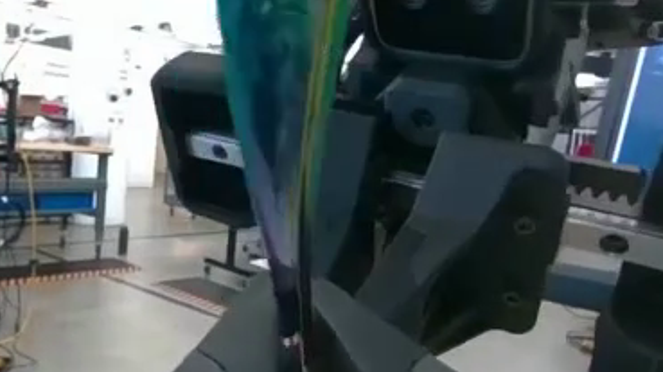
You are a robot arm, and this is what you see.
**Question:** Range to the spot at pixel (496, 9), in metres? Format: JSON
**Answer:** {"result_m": 0.162}

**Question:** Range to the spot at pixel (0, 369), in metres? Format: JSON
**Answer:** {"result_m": 2.454}

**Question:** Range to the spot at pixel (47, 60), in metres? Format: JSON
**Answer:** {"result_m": 5.045}

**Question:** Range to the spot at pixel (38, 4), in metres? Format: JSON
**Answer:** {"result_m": 4.948}

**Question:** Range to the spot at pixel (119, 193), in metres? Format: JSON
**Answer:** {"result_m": 5.392}

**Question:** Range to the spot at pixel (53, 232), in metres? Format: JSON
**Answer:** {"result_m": 4.595}

